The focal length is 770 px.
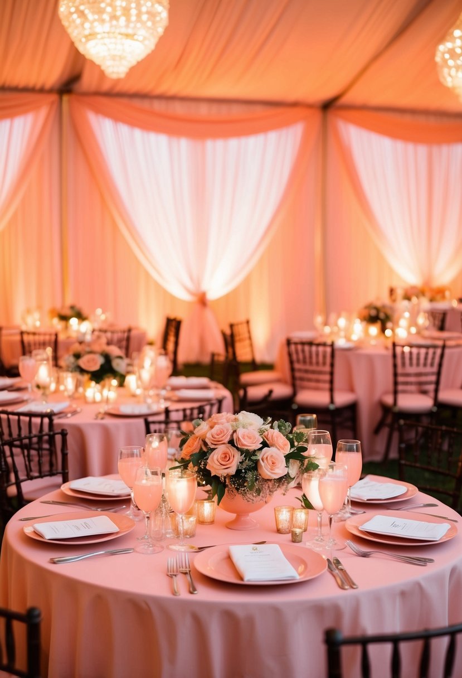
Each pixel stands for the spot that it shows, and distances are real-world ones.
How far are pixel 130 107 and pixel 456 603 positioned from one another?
8479 millimetres

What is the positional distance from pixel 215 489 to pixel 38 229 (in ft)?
26.4

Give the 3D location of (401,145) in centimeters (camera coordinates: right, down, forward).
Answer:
(242, -275, 1094)

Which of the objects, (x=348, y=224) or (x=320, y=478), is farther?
(x=348, y=224)

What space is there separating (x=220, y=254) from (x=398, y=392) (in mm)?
4714

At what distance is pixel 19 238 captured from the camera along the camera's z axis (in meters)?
9.55

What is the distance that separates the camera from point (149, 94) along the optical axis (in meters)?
9.66

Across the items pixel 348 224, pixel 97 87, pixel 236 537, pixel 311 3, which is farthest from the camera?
pixel 348 224

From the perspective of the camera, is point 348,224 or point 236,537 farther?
point 348,224

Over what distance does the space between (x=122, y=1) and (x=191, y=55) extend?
3.88 meters

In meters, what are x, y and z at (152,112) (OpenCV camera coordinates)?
(-0.97, -2.80, 9.55)

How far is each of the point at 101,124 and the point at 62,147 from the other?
1.88 feet

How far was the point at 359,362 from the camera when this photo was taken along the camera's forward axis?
6043 millimetres

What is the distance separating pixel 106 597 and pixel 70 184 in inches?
334

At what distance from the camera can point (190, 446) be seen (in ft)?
7.22

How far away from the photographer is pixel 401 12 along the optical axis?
7984 mm

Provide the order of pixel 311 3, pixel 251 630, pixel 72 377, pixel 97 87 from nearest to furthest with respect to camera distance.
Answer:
pixel 251 630, pixel 72 377, pixel 311 3, pixel 97 87

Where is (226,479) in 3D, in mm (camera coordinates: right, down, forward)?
(-12, 390, 2141)

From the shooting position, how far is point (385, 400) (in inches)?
230

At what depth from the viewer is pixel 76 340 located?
733 cm

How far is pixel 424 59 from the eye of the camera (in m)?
8.73

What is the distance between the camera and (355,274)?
1093cm
